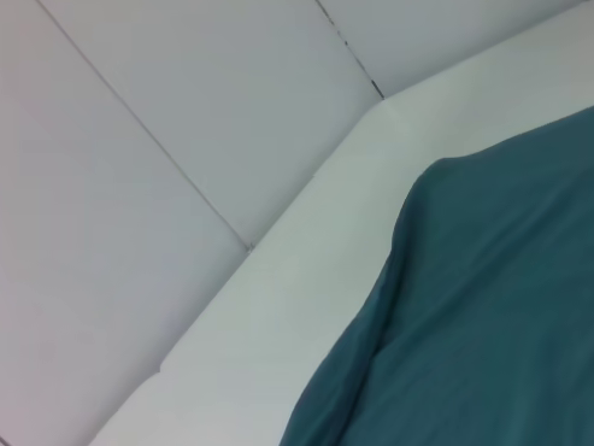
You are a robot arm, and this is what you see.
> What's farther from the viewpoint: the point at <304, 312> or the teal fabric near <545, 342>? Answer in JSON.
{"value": "point at <304, 312>"}
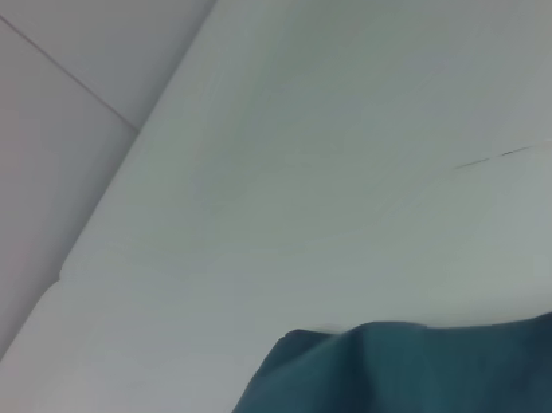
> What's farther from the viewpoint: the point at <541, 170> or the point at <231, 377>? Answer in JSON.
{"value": "point at <231, 377>"}
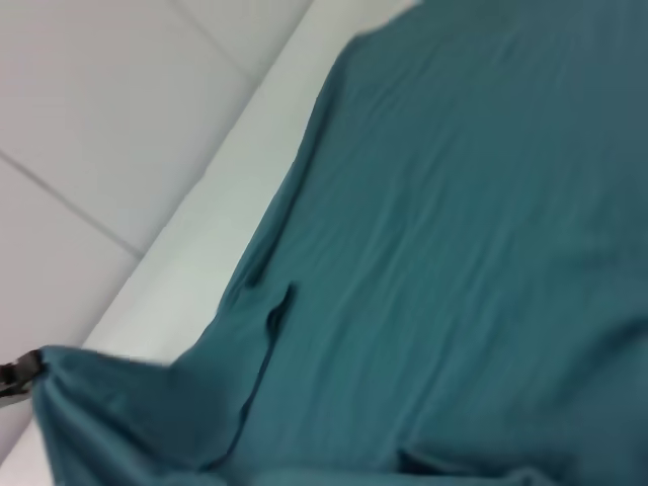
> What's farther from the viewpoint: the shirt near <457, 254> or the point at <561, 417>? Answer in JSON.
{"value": "shirt near <457, 254>"}
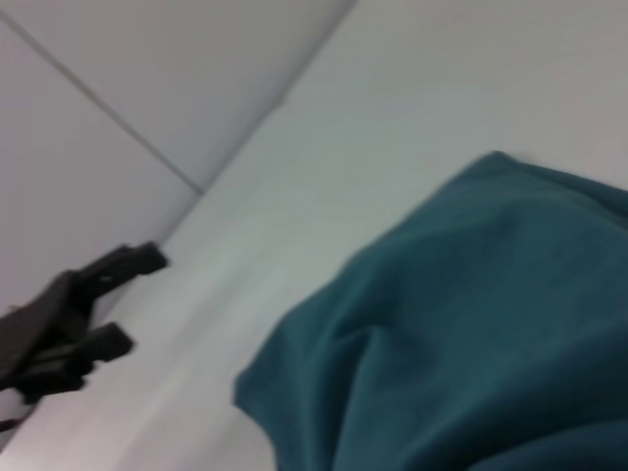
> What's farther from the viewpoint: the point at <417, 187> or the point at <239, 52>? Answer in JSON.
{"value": "point at <239, 52>"}
